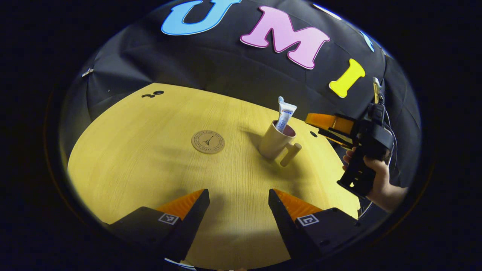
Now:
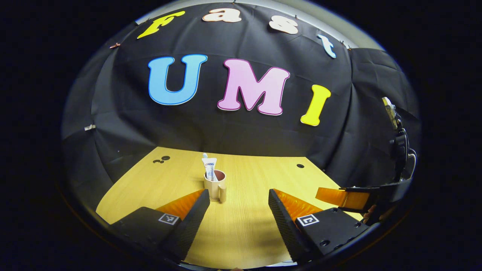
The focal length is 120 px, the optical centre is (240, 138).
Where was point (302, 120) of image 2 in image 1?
[330, 85]
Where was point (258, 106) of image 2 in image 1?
[289, 52]
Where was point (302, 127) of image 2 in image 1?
[329, 92]
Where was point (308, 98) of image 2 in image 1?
[343, 67]
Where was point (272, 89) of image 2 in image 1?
[308, 43]
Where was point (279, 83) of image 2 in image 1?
[317, 42]
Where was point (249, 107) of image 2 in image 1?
[278, 50]
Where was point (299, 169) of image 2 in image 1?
[313, 138]
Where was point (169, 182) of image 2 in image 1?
[151, 120]
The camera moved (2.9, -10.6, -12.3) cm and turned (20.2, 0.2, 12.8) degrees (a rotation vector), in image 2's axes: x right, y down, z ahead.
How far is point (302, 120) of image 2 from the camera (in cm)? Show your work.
Same point in image 1: (330, 85)
Lens distortion: too large to triangulate
Depth by eye ≈ 66.0 cm
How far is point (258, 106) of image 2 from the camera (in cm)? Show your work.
Same point in image 1: (289, 52)
Lens distortion: too large to triangulate
Depth by eye ≈ 60.0 cm
